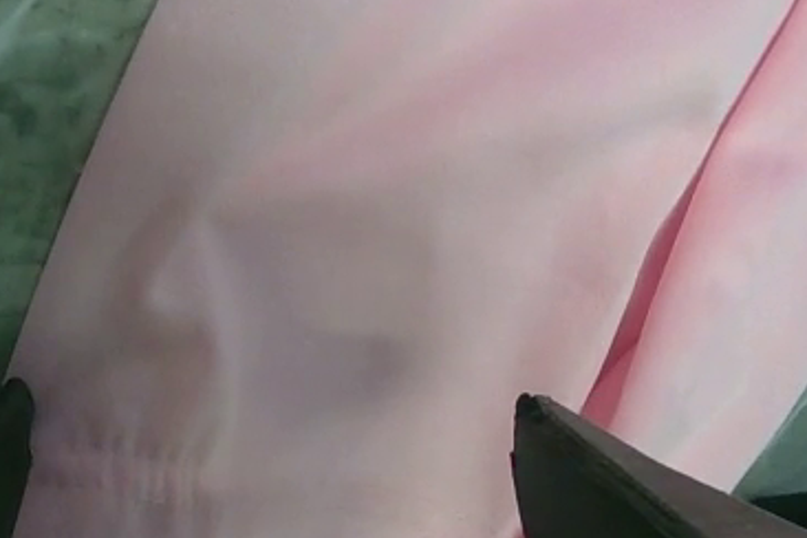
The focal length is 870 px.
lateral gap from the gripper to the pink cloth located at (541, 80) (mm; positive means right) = +57
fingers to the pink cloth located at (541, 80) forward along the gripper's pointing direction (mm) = 75
